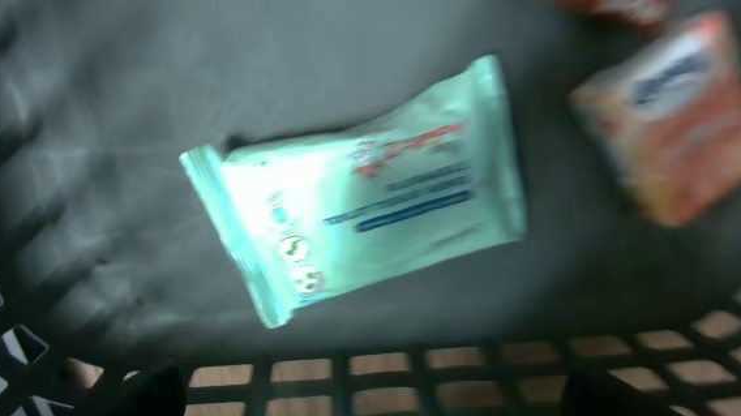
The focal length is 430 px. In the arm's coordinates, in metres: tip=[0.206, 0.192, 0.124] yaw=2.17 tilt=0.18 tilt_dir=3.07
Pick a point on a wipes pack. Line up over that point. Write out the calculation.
Wipes pack: pixel (347, 208)
Where the gripper would land: (343, 251)
Gap right in the picture ~ 0.002 m
Gap up in the picture ~ 0.019 m
Picture right, in the arm's axes = (cos(yaw), sin(yaw)) = (cos(2.17), sin(2.17)) = (-0.564, 0.826)
Picture up, in the arm's axes = (-sin(yaw), cos(yaw)) = (-0.826, -0.564)
Move = gap right * picture right + gap up * picture up = 0.002 * (-0.564, 0.826) + 0.019 * (-0.826, -0.564) = (-0.017, -0.009) m
Target = tip + move = (0.206, 0.192) + (-0.017, -0.009) = (0.189, 0.183) m
Distance to move = sqrt((-0.017)**2 + (-0.009)**2) = 0.019 m
Lined up already (within 0.02 m)? 0.019 < 0.02, so yes
